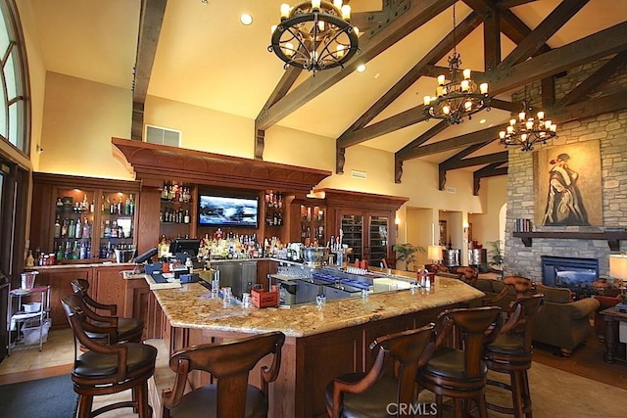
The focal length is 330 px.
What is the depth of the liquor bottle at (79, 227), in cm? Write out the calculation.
Edge pixels: (79, 217), (77, 238)
Physical span ≈ 38.2 cm
Span in pixels = √((79 - 77)² + (238 - 217)²) = 21 px
Depth = focal length × physical span / span in pixels = 330 × 38.2 / 21 = 600.3 cm
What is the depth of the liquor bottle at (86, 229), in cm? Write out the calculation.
Edge pixels: (86, 217), (85, 238)
Physical span ≈ 38.8 cm
Span in pixels = √((86 - 85)² + (238 - 217)²) = 21 px
Depth = focal length × physical span / span in pixels = 330 × 38.8 / 21 = 609.7 cm
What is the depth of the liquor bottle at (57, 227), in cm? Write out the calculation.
Edge pixels: (57, 215), (57, 237)
Physical span ≈ 38.6 cm
Span in pixels = 237 - 215 = 22 px
Depth = focal length × physical span / span in pixels = 330 × 38.6 / 22 = 579.0 cm
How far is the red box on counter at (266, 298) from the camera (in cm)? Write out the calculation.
Edge pixels: (250, 296), (278, 296)
Physical span ≈ 20.6 cm
Span in pixels = 278 - 250 = 28 px
Depth = focal length × physical span / span in pixels = 330 × 20.6 / 28 = 242.8 cm
